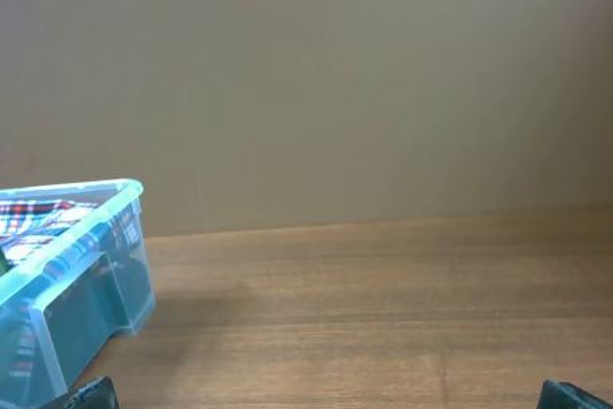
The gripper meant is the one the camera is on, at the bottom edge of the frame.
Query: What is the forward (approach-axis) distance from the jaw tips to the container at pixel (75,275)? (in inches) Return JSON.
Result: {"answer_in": 9.1}
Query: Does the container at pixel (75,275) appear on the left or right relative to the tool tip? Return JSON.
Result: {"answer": "left"}
